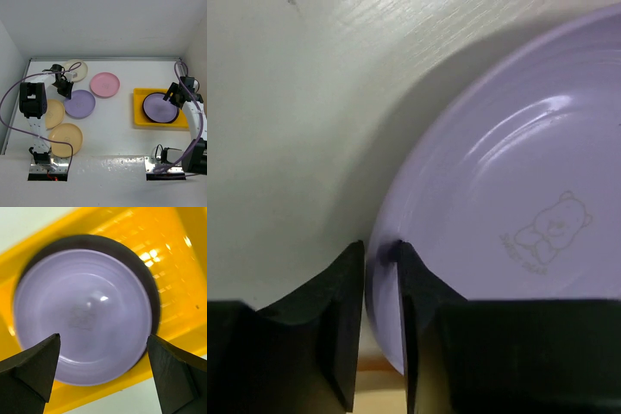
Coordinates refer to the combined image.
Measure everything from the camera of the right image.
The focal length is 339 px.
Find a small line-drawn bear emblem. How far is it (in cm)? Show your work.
Location: (553, 225)
Endpoints: (528, 251), (582, 203)
Apparent size = √((582 - 528)² + (251 - 203)²) = 72 px
Real size ≈ 3.4 cm
Distance = focal length × real size / apparent size = 339 × 3.4 / 72 = 16.0 cm
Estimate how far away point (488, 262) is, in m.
0.165
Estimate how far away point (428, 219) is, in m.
0.145
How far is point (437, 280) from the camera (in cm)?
9.7
